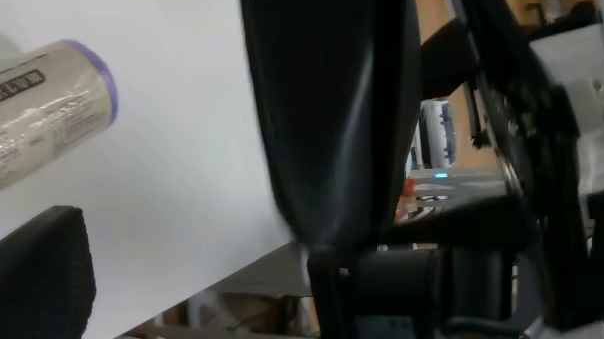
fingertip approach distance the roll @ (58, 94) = 8.3 inches
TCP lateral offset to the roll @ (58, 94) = Left 5.7 inches
